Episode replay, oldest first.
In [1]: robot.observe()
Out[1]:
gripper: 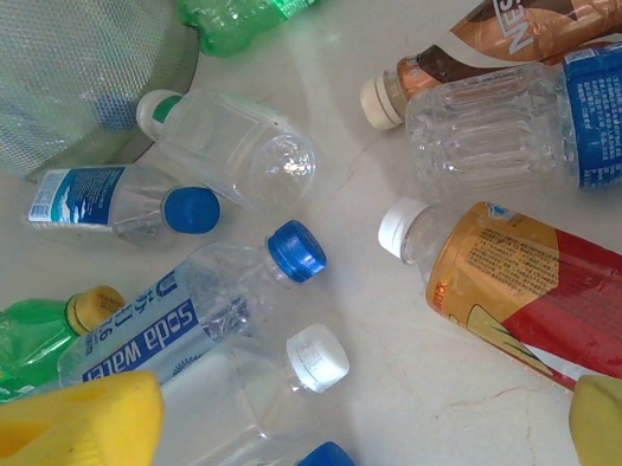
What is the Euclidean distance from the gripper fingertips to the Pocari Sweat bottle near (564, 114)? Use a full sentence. The Pocari Sweat bottle near (564, 114) is located 156 millimetres from the end effector's fingertips.
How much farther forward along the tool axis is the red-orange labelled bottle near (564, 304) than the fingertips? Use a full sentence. To be level with the red-orange labelled bottle near (564, 304), the gripper must still advance 71 millimetres.
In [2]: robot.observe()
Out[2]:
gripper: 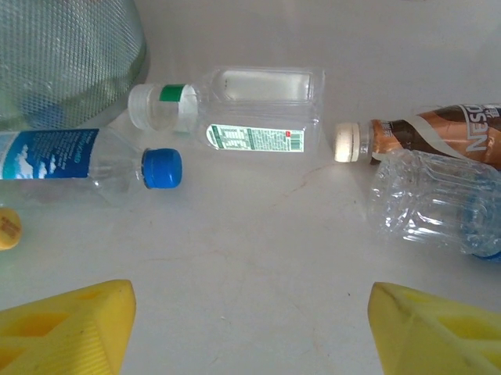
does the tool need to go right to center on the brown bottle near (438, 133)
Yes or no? Yes.
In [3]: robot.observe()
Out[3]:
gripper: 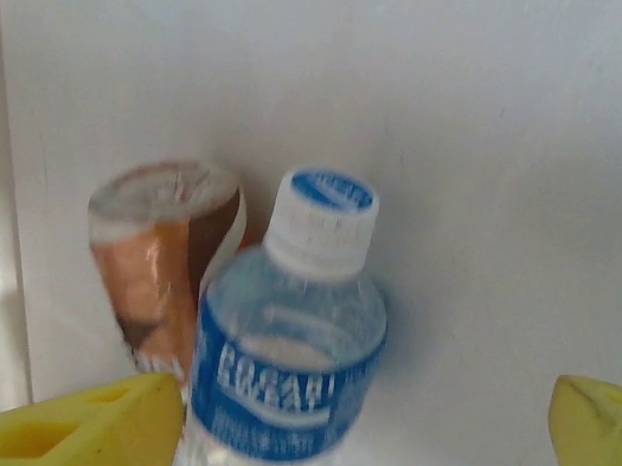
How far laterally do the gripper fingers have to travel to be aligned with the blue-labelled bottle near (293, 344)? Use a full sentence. Measured left/right from the fingertips, the blue-labelled bottle near (293, 344) sits 20 millimetres to the left.
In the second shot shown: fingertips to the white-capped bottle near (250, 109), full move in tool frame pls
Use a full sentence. The displacement from the fingertips to the white-capped bottle near (250, 109) in the end-effector frame is 2 millimetres to the left, 21 millimetres up and 162 millimetres forward.
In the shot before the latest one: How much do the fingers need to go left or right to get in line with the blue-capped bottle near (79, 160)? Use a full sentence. The lateral offset of the blue-capped bottle near (79, 160) from the gripper fingertips is 118 millimetres to the left.
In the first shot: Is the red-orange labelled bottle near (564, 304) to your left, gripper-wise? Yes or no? No.
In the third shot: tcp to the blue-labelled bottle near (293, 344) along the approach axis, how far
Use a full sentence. The along-axis distance from the fingertips to the blue-labelled bottle near (293, 344) works out to 33 millimetres.
